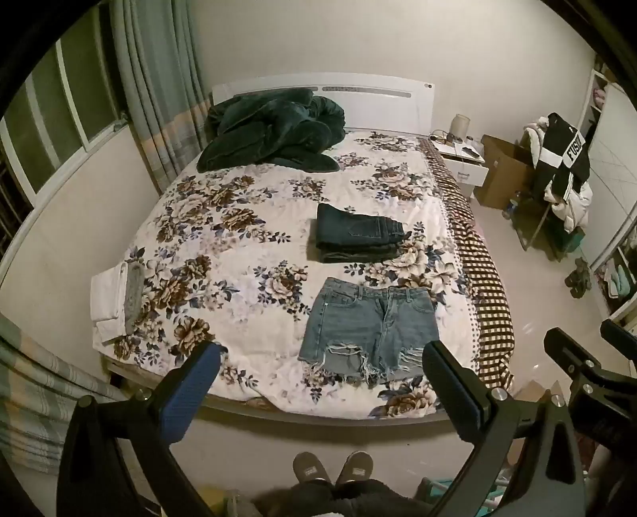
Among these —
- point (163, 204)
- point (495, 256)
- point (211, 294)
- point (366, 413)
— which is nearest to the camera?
point (366, 413)

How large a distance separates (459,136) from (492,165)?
0.414 meters

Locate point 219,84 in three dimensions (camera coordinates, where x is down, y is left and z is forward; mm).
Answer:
(-1678, 913, 1604)

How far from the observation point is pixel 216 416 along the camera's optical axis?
3.278 ft

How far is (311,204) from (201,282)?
640 mm

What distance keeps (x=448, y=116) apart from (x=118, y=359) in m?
2.876

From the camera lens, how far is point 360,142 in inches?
64.86

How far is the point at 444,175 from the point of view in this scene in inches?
53.72

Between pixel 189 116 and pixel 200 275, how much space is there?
5.223 ft

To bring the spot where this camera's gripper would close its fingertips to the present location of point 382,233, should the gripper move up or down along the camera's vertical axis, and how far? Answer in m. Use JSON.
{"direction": "up", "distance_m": 0.171}

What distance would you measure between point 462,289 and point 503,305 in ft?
0.697

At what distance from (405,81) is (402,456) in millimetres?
2575

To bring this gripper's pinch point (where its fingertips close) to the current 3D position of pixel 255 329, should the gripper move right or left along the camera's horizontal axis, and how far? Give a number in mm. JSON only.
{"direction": "left", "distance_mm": 222}

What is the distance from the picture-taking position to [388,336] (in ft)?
2.524

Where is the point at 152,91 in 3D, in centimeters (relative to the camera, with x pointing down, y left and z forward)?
(-121.0, 114.1, 101.6)

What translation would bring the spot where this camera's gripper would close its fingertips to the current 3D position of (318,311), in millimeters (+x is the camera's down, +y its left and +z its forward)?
(114, 6, 704)

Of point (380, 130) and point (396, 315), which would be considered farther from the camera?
point (380, 130)

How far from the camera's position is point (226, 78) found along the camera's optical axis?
5.161 ft

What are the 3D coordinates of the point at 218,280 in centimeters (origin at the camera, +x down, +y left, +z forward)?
(4.5, 40.7, 91.7)

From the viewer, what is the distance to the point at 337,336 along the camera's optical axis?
31.10 inches

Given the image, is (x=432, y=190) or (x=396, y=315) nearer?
(x=396, y=315)

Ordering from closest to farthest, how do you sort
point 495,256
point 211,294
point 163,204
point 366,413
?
point 366,413, point 211,294, point 163,204, point 495,256

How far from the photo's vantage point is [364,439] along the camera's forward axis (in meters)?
0.957

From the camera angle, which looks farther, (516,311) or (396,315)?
(516,311)

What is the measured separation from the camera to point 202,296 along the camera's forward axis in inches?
34.32

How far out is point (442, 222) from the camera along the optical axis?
42.34 inches

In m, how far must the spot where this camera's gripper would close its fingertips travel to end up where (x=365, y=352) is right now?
0.680
